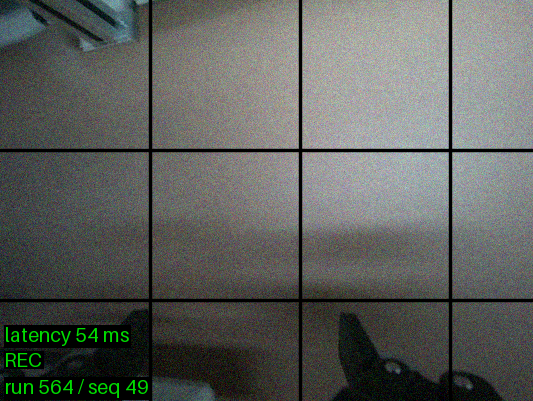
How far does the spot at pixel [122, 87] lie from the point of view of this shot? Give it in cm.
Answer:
40.8 cm.
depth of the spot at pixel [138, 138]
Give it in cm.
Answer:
40.0 cm.
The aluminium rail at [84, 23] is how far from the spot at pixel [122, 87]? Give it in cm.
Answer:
7.6 cm.
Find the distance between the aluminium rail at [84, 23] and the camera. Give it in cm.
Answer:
37.1 cm.
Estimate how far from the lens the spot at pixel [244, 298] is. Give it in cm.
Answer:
35.8 cm.
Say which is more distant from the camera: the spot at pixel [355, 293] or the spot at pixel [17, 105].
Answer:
The spot at pixel [17, 105].
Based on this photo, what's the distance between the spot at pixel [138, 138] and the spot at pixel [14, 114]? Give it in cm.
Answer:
22.3 cm.
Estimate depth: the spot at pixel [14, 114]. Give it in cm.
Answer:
46.4 cm.
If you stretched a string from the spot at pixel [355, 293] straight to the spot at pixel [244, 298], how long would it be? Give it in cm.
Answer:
12.0 cm.
